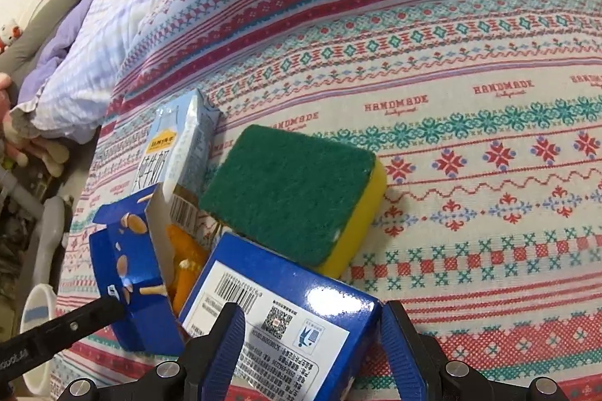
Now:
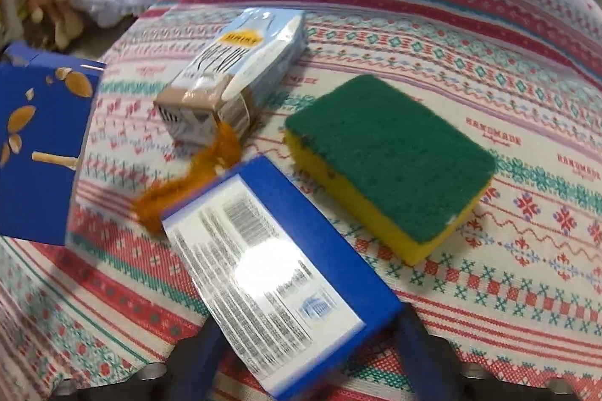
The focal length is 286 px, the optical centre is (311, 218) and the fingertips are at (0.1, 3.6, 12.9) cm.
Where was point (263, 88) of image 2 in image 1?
[192, 176]
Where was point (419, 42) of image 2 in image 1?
[307, 52]
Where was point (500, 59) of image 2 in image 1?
[389, 20]
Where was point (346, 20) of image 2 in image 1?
[244, 66]
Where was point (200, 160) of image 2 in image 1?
[173, 262]
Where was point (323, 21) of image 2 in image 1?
[227, 77]
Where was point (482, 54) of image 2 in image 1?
[370, 27]
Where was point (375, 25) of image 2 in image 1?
[267, 57]
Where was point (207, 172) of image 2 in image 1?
[181, 270]
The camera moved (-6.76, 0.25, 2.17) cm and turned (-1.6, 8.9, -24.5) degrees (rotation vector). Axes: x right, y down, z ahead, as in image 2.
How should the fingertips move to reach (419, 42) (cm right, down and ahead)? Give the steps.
In image 1: (307, 52)
Lens distortion: too large to triangulate
Depth by eye ~ 20.6 cm
Right of the camera ~ 9.6 cm
Down from the camera ~ -15.6 cm
From the fingertips = (right, down, depth) - fingertips = (9.6, -15.6, 20.6) - (0.1, 3.6, 12.9) = (9.5, -19.2, 7.7) cm
Would the fingertips close on that exact spot? no
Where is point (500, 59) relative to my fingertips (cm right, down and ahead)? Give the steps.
In image 1: (389, 20)
Lens distortion: too large to triangulate
Depth by eye ~ 19.0 cm
Right of the camera ~ 17.3 cm
Down from the camera ~ -14.6 cm
From the fingertips = (right, down, depth) - fingertips = (17.3, -14.6, 19.0) - (0.1, 3.6, 12.9) = (17.2, -18.2, 6.1) cm
Would the fingertips close on that exact spot? no
